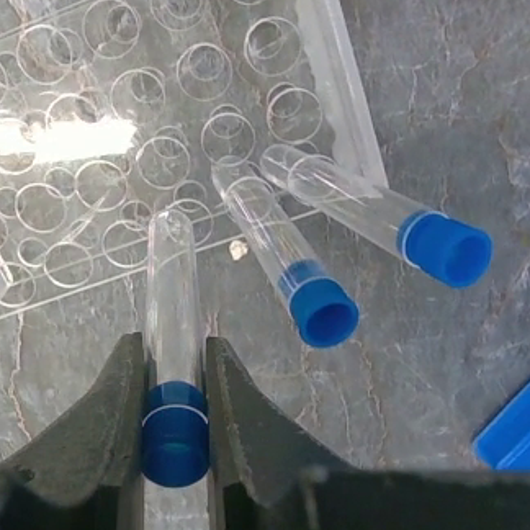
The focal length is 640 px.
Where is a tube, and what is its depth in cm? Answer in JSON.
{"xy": [416, 234], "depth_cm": 13.2}
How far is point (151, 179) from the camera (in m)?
0.211
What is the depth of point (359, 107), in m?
0.202
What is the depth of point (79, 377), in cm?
24.4
